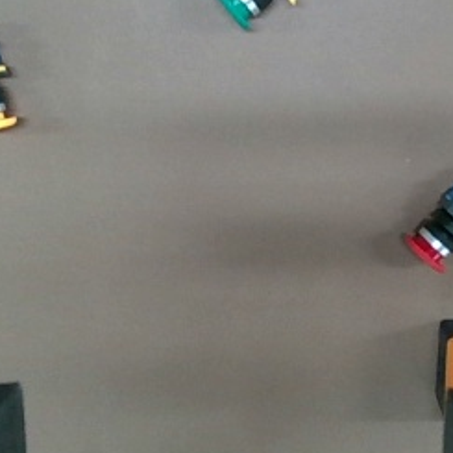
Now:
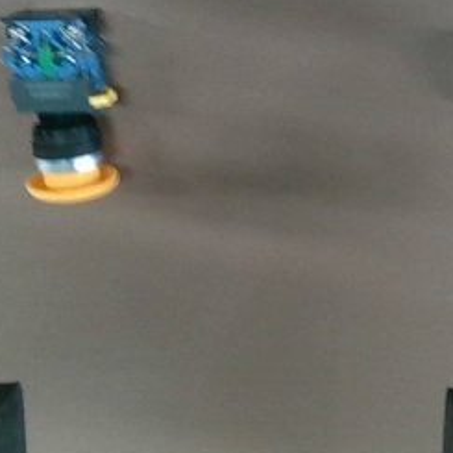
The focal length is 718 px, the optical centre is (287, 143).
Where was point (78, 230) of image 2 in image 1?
[3, 167]
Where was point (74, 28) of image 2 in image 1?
out of view
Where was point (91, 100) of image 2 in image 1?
out of view
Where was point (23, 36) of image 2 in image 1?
out of view
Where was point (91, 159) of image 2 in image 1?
out of view
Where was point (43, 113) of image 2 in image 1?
out of view
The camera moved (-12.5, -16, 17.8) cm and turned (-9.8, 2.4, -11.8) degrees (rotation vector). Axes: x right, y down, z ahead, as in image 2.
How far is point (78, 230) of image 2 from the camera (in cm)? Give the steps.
Match in image 1: (3, 167)
Lens distortion: small
Corrected for the turn = (3, 167) rotated by (9.8, -2.4, 11.8) degrees = (-23, -20)
Shift in y = -20 − 230 = -250 px
Pixels from centre = -20 − 143 = -163 px
Depth = (focal length × move down − pixels from centre × move ahead) ÷ shift = (718 × (-16) − (-163) × 17.8) ÷ (-250) = (-11488 − (-2901.4)) ÷ (-250) = -8586.6 ÷ (-250) = 34.3 cm
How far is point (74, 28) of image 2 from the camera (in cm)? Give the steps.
Match in image 1: out of view, so can't triangulate
Depth by eye ≈ 28.3 cm
